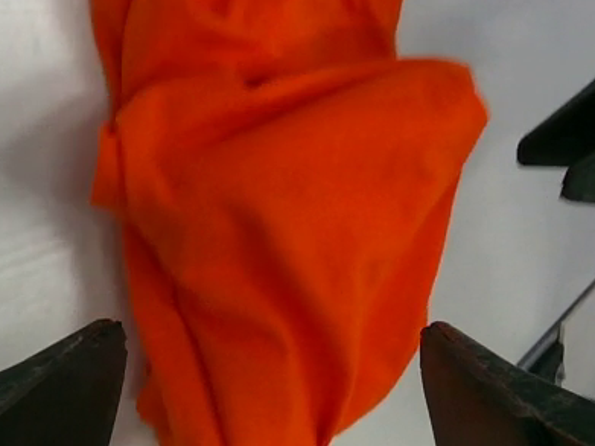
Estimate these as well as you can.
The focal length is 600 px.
Give the along-axis distance from the fingertip plane to the orange cloth at [280, 166]. -> Roughly 6.2 centimetres.
sideways offset the orange cloth at [280, 166] vs gripper -> It's 0.1 centimetres to the right.
